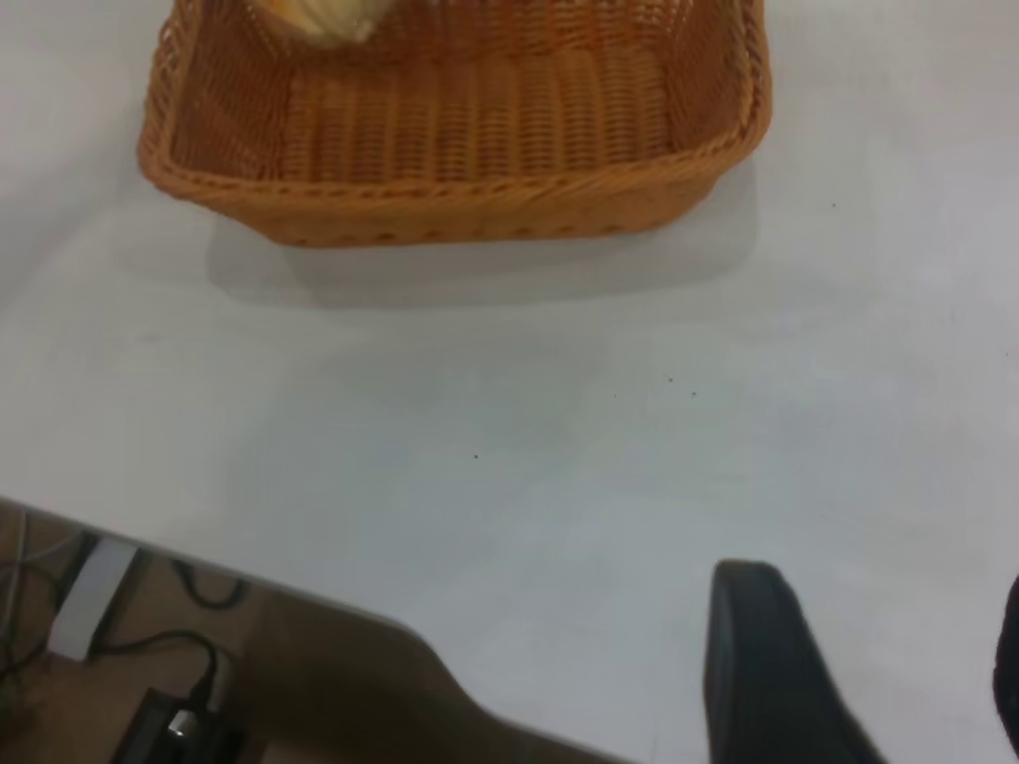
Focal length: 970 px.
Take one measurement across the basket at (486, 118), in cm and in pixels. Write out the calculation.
Actual span ~ 28.3 cm
Edge pixels: (145, 123), (768, 123)
Apparent span = 768 - 145 = 623 px
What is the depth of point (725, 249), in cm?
49.8
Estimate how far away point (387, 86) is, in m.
0.559
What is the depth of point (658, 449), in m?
0.452
